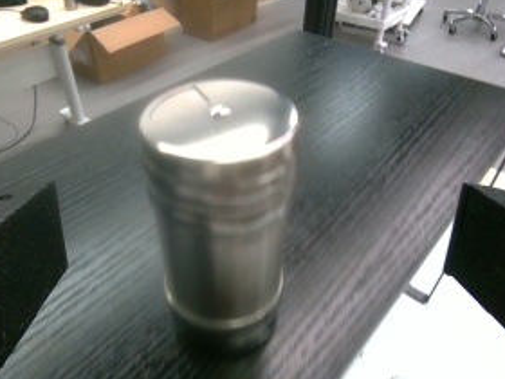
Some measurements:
[request] Give your best guess for how wide the steel shaker located at [219, 212] is. In cm, please. Return JSON.
[reply] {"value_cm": 3.4}
[request] Need depth of the steel shaker located at [219, 212] from the camera. In cm, please. Return JSON.
[reply] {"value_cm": 9.1}
